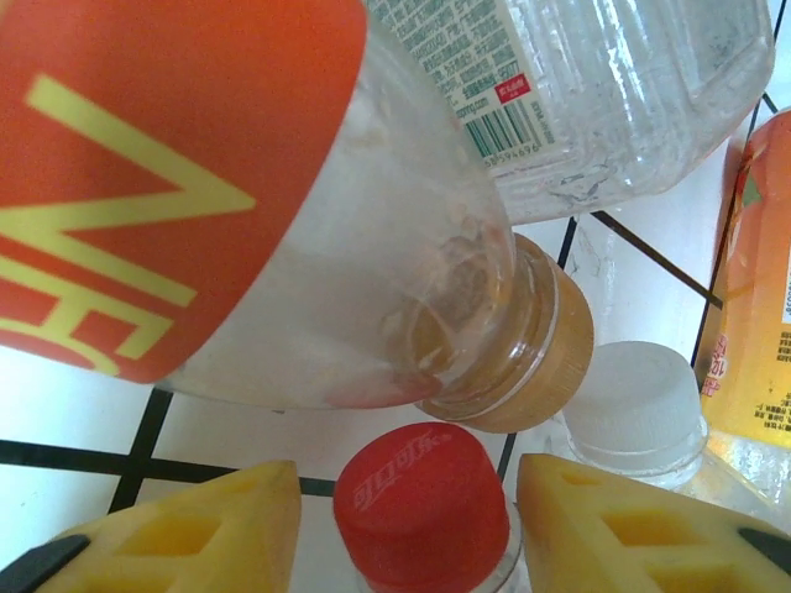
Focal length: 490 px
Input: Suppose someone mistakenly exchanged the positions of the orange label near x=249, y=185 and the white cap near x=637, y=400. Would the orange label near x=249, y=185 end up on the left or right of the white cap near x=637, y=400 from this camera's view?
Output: right
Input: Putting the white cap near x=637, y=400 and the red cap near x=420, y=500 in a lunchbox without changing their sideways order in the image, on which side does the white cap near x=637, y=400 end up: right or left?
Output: right
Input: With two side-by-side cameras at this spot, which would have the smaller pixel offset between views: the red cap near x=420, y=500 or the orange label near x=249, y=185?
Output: the red cap
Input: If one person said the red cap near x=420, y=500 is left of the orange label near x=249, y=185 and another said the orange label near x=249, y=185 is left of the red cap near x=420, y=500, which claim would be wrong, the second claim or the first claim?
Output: the first claim
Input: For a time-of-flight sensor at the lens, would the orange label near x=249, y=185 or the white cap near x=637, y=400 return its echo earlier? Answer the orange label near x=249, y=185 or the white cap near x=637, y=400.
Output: the orange label
